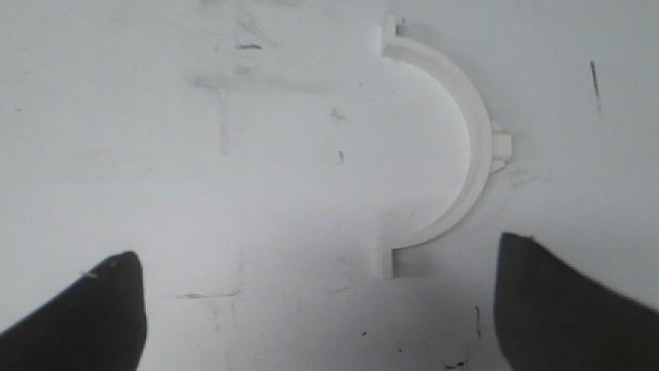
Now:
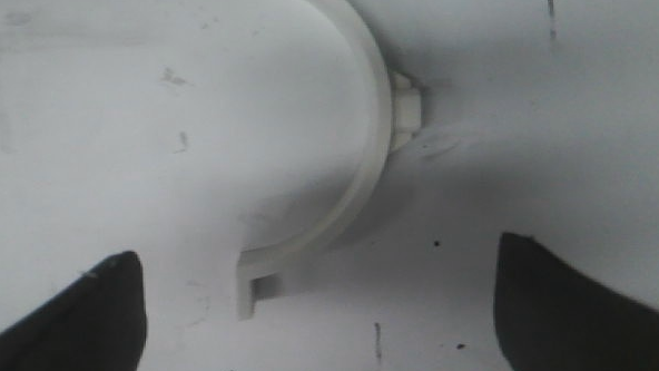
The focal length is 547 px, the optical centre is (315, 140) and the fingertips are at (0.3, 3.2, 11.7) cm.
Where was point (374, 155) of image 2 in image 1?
[477, 176]
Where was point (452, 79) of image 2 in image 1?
[530, 132]
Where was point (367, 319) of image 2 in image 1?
[470, 302]
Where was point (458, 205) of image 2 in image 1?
[537, 222]
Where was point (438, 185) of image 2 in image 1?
[522, 205]
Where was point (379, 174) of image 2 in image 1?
[481, 189]
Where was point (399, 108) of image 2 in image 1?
[497, 143]
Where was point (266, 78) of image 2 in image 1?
[399, 121]
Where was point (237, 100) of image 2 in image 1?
[379, 134]
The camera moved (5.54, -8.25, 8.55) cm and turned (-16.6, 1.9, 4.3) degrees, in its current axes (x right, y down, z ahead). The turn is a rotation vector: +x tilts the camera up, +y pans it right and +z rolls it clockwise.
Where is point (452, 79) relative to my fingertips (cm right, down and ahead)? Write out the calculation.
Same point in image 1: (530, 132)
Lens distortion: small
Corrected for the turn = (530, 132) rotated by (16.6, -1.9, -4.3) degrees = (512, -47)
Disparity in y = -47 - 79 = -126 px
Pixels from centre = -47 - 140 = -187 px
Depth = (focal length * move down - pixels from centre * move ahead) / disparity = (547 * (-8.25) - (-187) * 8.55) / (-126) = (-4512.75 - (-1598.85)) / (-126) = -2913.9 / (-126) = 23.1 cm
Right of the camera = (x - centre x) * depth / focal length = (452 - 315) * 23.1 / 547 = 5.8 cm
Down from the camera = (y - centre y) * depth / focal length = (79 - 140) * 23.1 / 547 = -2.6 cm
Offset = (right, down, depth) - fingertips = (5.8, -2.6, 23.1) - (0.3, 3.2, 11.7) = (5.5, -5.8, 11.4) cm
If I closed now, would that point be between the fingertips? no
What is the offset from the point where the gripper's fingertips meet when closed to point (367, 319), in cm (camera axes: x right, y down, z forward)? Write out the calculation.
Same point in image 1: (470, 302)
Lens distortion: small
Corrected for the turn = (470, 302) rotated by (16.6, -1.9, -4.3) degrees = (450, 128)
Disparity in y = 128 - 319 = -191 px
Pixels from centre = 128 - 140 = -12 px
Depth = (focal length * move down - pixels from centre * move ahead) / disparity = (547 * (-8.25) - (-12) * 8.55) / (-191) = (-4512.75 - (-102.6)) / (-191) = -4410.15 / (-191) = 23.1 cm
Right of the camera = (x - centre x) * depth / focal length = (367 - 315) * 23.1 / 547 = 2.2 cm
Down from the camera = (y - centre y) * depth / focal length = (319 - 140) * 23.1 / 547 = 7.6 cm
Offset = (right, down, depth) - fingertips = (2.2, 7.6, 23.1) - (0.3, 3.2, 11.7) = (1.9, 4.4, 11.4) cm
If I closed now, would that point be between the fingertips? no
